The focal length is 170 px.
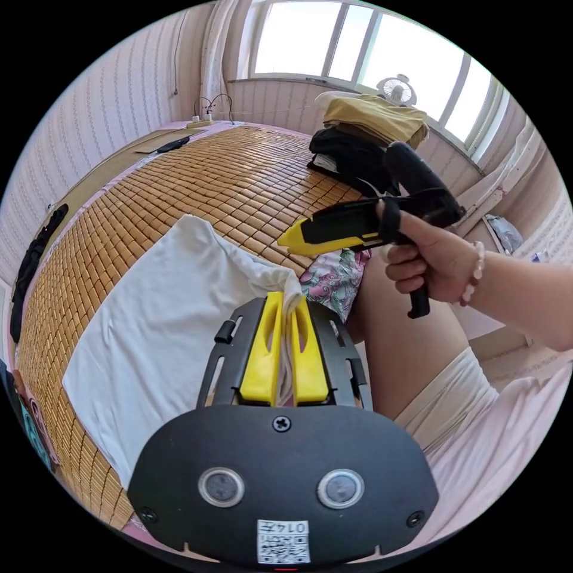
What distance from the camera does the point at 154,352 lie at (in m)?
0.199

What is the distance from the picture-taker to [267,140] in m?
0.630

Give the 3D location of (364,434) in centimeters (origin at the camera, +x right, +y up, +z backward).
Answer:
(2.5, -4.7, -4.0)

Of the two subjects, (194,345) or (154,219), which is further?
(154,219)

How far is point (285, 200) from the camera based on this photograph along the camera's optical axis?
39.6cm

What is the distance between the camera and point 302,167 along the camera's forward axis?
1.656 feet

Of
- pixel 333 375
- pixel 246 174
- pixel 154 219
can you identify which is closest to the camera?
pixel 333 375

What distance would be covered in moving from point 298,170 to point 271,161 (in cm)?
11.4

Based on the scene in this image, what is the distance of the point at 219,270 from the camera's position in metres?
0.264

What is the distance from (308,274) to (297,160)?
524 millimetres

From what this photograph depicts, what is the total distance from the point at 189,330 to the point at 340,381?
0.235 m

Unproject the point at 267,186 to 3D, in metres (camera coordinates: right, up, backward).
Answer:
(-0.059, 0.297, -0.419)

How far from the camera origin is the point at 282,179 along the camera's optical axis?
1.470ft

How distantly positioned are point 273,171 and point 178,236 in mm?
378

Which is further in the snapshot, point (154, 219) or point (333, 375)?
point (154, 219)

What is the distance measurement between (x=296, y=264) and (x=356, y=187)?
0.400 metres

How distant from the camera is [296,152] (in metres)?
0.579

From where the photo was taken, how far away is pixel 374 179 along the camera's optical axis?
430 millimetres

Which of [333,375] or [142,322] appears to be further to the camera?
[142,322]

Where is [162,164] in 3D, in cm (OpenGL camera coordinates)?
(-54.5, 55.1, -47.3)

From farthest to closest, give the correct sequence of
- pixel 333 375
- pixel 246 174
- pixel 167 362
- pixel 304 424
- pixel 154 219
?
pixel 246 174
pixel 154 219
pixel 167 362
pixel 333 375
pixel 304 424

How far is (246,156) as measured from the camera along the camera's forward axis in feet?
1.696

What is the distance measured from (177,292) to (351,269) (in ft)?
1.095
